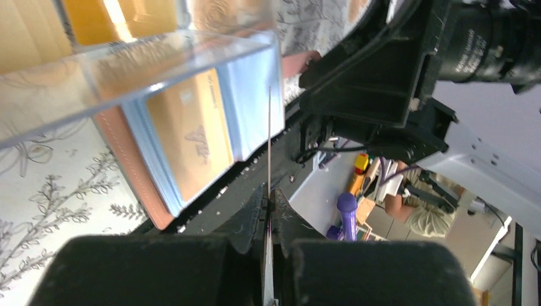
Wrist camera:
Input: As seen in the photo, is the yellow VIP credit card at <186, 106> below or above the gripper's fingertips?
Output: Above
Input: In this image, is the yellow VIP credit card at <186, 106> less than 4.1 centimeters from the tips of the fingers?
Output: No
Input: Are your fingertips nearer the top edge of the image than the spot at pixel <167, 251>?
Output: Yes
